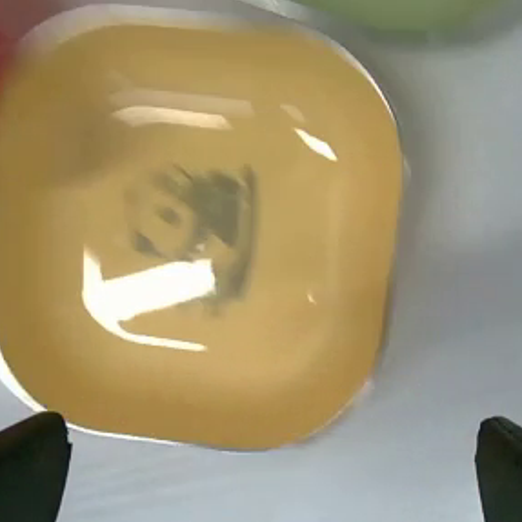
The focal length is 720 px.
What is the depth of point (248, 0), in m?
0.260
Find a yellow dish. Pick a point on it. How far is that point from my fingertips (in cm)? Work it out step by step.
Where the fingertips would meet: at (267, 432), depth ≈ 14.9 cm
Yellow dish: at (193, 173), depth ≈ 26.7 cm
Ahead = object depth - fingertip depth = 26.7 - 14.9 = 11.8 cm
Right of the fingertips ≈ -3.2 cm
Down from the fingertips ≈ -8.1 cm
Straight-line distance = √(ahead² + right² + down²) = √(11.8² + (-3.2)² + (-8.1)²) = 14.7 cm
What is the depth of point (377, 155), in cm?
24.6
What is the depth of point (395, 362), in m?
0.275
